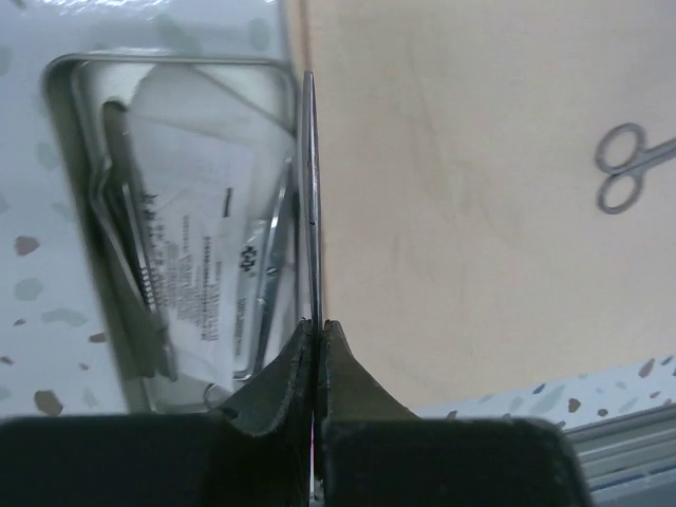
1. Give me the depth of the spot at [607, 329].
296 mm.
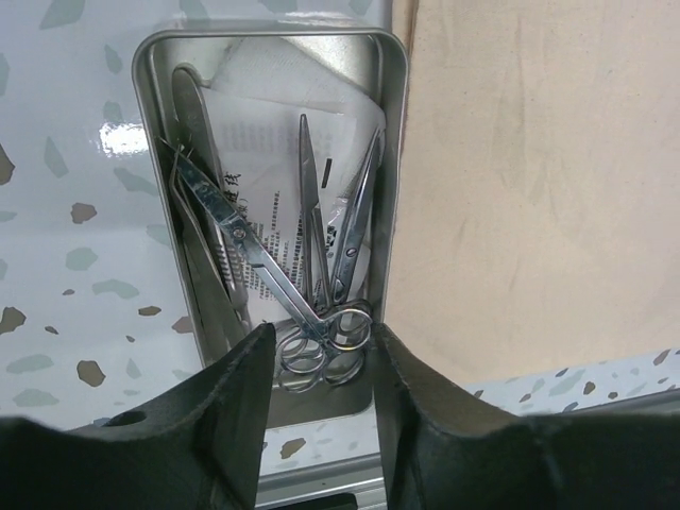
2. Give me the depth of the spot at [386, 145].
178 mm.
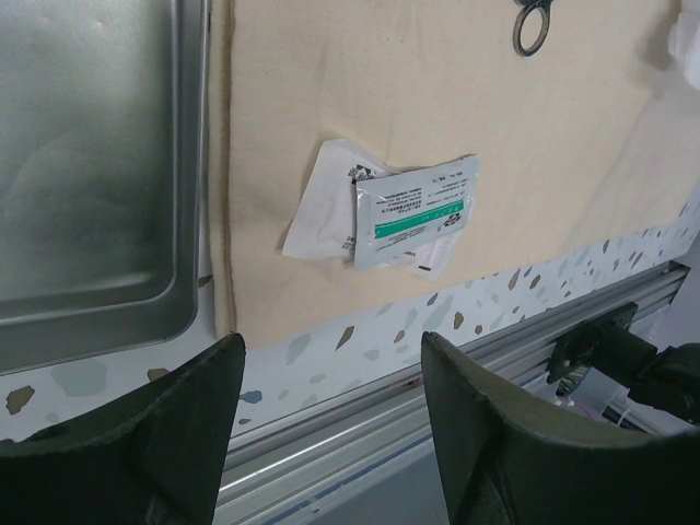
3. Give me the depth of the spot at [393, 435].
362 mm.
